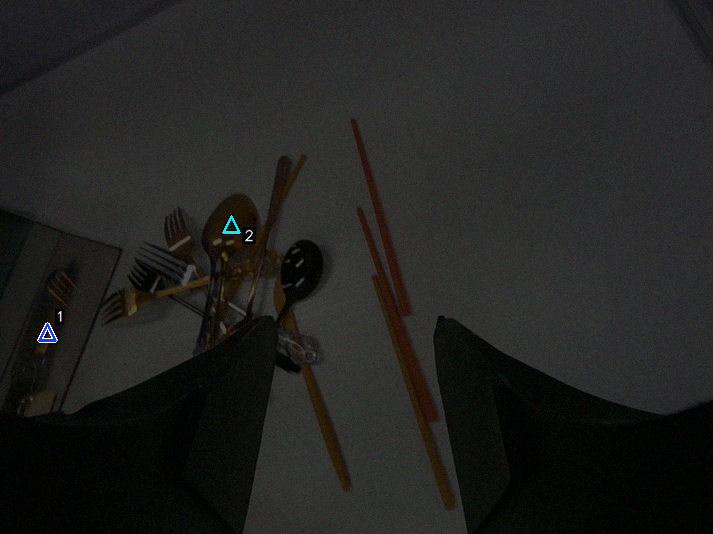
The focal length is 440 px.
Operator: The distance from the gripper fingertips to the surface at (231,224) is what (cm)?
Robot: That's about 28.3 cm.
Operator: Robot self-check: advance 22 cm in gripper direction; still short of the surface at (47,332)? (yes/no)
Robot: No
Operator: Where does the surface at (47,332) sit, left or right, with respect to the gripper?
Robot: The answer is left.
